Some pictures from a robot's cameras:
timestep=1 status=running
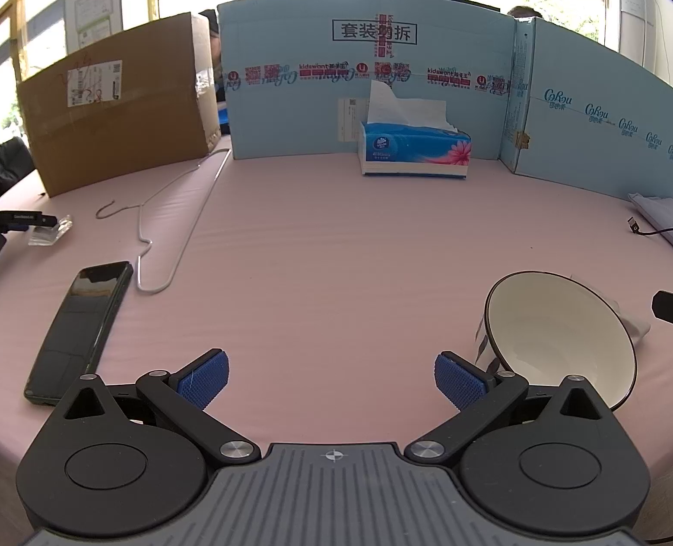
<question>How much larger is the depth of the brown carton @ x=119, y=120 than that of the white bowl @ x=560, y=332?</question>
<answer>about 26.9 cm</answer>
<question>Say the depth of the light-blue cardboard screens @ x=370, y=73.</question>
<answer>about 43.9 cm</answer>
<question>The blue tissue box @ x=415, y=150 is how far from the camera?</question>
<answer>about 41.8 cm</answer>
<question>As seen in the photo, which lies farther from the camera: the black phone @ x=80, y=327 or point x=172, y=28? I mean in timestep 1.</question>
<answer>point x=172, y=28</answer>
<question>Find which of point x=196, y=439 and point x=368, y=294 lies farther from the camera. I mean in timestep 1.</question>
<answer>point x=368, y=294</answer>
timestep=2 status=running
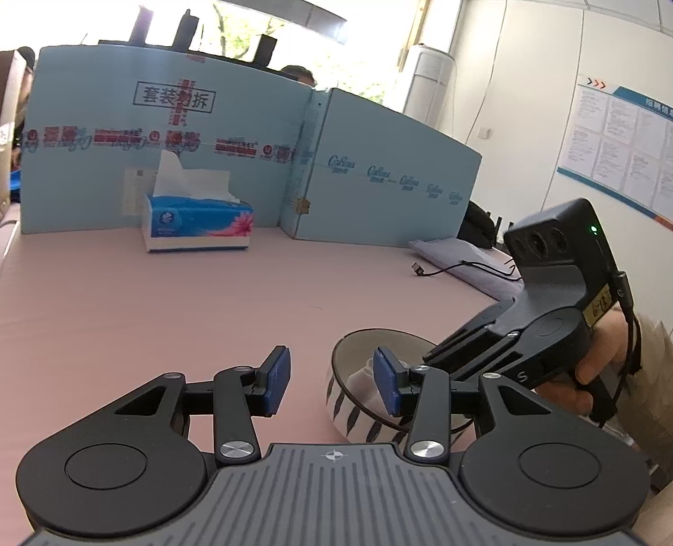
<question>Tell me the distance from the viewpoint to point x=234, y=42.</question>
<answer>about 289.2 cm</answer>
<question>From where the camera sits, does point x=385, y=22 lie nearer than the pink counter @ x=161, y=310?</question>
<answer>no</answer>
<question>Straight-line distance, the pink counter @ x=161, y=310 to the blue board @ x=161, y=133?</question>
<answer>about 29.3 cm</answer>
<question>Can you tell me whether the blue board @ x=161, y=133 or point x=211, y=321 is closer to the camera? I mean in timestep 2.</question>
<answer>point x=211, y=321</answer>
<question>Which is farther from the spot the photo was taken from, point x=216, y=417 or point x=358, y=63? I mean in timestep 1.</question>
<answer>point x=358, y=63</answer>
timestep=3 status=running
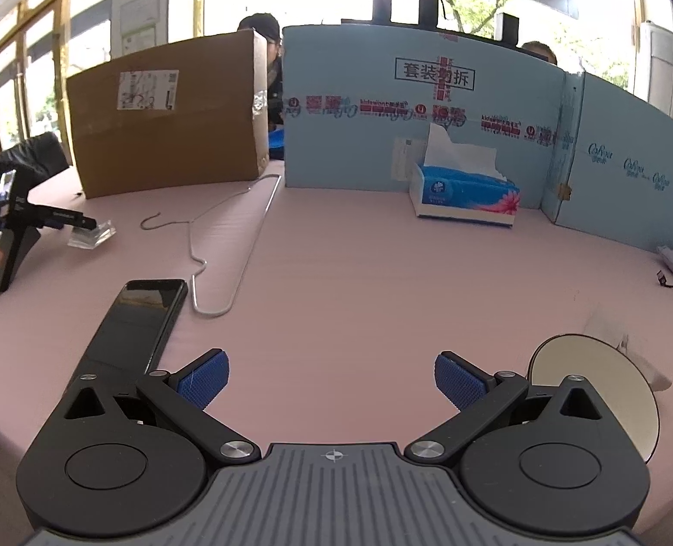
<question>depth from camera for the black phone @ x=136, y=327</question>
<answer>about 24.0 cm</answer>
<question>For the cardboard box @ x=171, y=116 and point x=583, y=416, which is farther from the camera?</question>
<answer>the cardboard box @ x=171, y=116</answer>
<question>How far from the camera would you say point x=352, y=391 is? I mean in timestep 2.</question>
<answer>about 19.2 cm</answer>
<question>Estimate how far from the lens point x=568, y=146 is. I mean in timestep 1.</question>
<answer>about 42.2 cm</answer>
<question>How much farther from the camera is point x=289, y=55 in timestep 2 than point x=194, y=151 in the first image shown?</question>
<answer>273.6 cm</answer>
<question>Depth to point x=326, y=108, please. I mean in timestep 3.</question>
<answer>about 47.0 cm</answer>
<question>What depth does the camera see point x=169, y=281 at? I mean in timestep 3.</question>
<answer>about 29.7 cm</answer>
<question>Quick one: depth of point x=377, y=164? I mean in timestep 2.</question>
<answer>about 60.3 cm</answer>
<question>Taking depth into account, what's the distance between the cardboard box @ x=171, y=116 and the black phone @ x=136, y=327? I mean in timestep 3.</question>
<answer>about 44.1 cm</answer>
